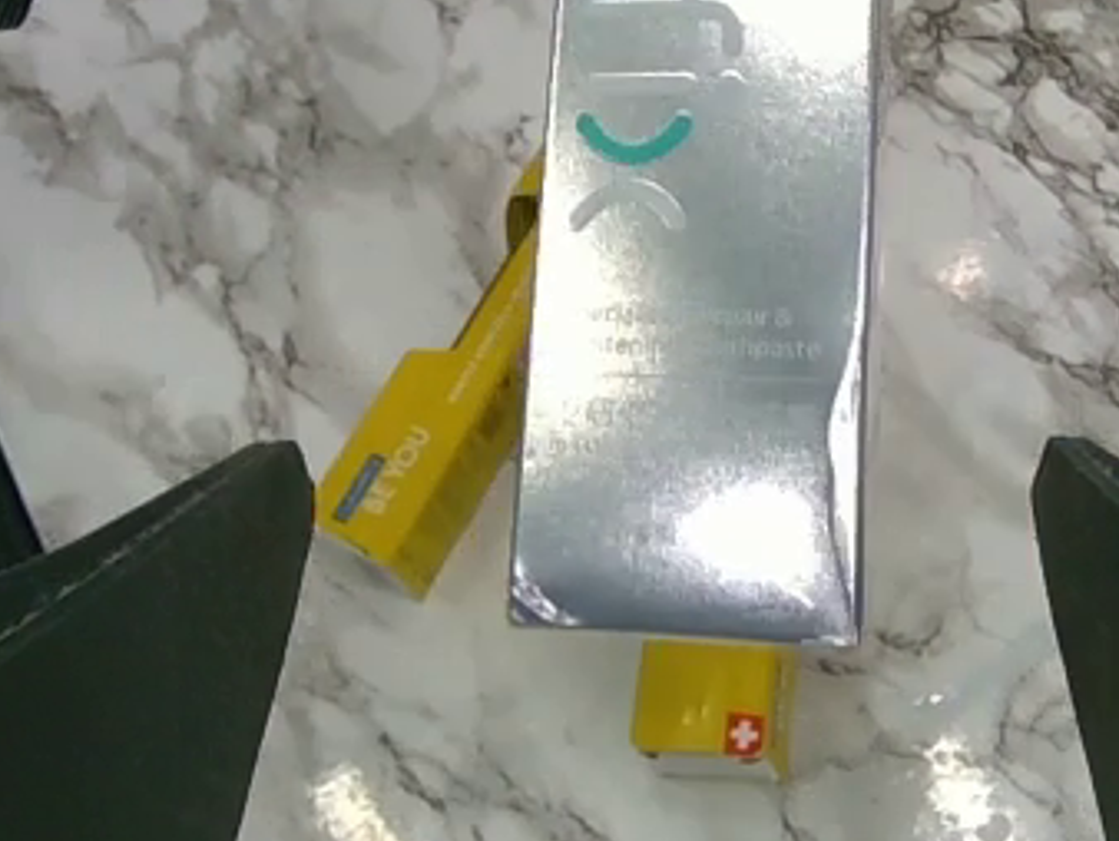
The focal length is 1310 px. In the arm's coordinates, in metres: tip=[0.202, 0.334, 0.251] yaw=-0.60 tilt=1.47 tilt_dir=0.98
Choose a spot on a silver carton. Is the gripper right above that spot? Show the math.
Silver carton: pixel (690, 485)
Spot straight below the gripper: (669, 487)
Gap right in the image ≈ 0.002 m
Gap up in the image ≈ 0.000 m
Image right, in the arm's axes = (cos(yaw), sin(yaw)) = (cos(-0.60), sin(-0.60)) = (0.825, -0.565)
Image up, in the arm's axes = (-sin(yaw), cos(yaw)) = (0.565, 0.825)
Move = gap right · image right + gap up · image up = 0.002 · (0.825, -0.565) + 0.000 · (0.565, 0.825) = (0.002, -0.001) m
Goal = tip + move = (0.202, 0.334) + (0.002, -0.001) = (0.204, 0.333) m
Length of the move = √(0.002² + (-0.001)²) = 0.002 m
Lined up (within 0.02 m)? 0.002 < 0.02, so yes
